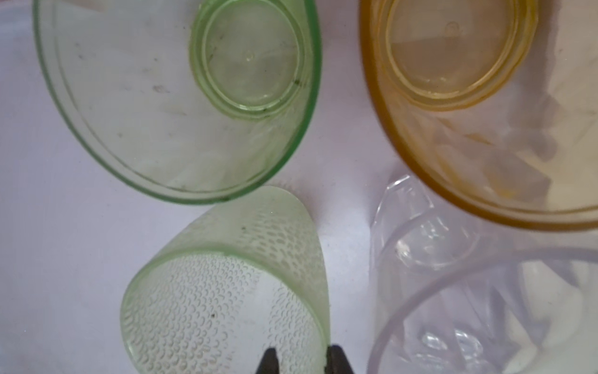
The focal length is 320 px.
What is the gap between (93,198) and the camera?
0.617ft

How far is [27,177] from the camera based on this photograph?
18.9cm

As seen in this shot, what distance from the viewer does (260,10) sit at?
0.462ft

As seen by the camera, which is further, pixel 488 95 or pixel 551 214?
pixel 488 95

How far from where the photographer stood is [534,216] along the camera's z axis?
69 mm

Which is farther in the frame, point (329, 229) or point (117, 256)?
point (117, 256)

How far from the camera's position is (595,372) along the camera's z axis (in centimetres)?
10.5

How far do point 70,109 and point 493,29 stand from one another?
155mm

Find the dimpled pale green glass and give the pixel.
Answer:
(206, 303)

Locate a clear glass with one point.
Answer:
[551, 367]

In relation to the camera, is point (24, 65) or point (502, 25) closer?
point (502, 25)

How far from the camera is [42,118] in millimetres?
174

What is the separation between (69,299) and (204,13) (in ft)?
0.66

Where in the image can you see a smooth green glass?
(177, 46)

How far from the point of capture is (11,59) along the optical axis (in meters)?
0.17

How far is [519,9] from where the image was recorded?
12.7 centimetres

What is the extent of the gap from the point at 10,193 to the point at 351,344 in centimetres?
22.9

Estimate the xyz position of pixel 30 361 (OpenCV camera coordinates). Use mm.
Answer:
(-210, 128, 249)

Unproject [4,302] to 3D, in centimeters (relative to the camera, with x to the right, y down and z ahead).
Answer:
(-21.2, 7.8, 22.9)

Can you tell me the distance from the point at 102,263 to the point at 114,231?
26mm

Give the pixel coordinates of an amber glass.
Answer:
(551, 72)
